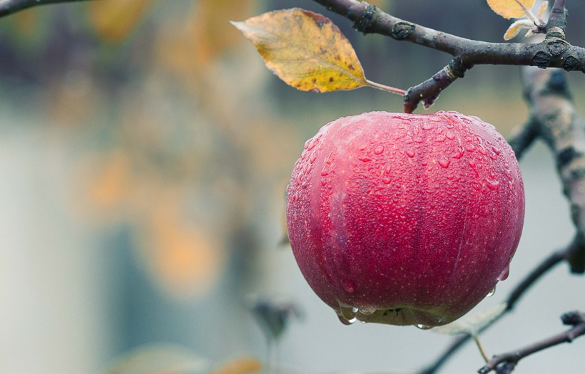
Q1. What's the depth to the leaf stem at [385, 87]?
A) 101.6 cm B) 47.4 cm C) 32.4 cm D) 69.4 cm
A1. C)

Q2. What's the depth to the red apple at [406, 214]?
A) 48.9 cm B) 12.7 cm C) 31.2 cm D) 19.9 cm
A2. C)

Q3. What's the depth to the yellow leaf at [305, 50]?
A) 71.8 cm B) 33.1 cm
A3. B)

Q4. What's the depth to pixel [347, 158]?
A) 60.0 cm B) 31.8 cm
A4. B)

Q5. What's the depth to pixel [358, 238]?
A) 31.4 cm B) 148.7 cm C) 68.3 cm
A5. A)

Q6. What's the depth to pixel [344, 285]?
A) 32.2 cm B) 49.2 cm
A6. A)

